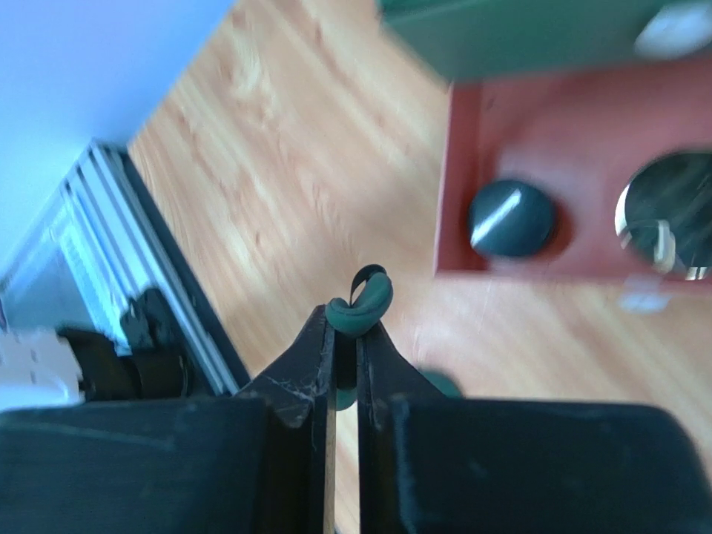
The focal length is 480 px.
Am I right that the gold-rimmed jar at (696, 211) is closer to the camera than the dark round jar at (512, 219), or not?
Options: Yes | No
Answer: Yes
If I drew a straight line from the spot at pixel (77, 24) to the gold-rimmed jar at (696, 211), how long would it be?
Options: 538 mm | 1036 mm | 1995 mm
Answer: 538 mm
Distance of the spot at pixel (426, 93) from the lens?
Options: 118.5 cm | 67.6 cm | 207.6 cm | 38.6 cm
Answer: 38.6 cm
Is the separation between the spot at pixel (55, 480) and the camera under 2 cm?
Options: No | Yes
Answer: No
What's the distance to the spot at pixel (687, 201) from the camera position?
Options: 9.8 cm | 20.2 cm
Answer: 20.2 cm
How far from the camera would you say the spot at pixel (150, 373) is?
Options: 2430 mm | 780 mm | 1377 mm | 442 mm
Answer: 442 mm
